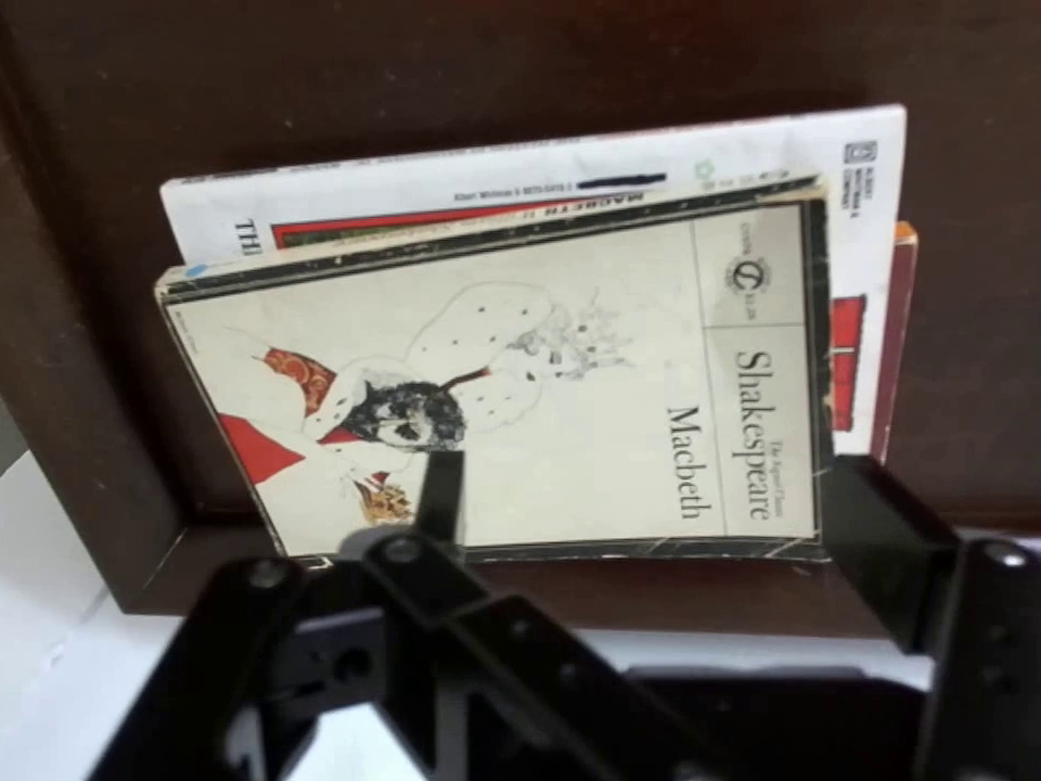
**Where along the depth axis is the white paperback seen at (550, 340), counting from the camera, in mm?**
216

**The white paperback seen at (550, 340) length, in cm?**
17.5

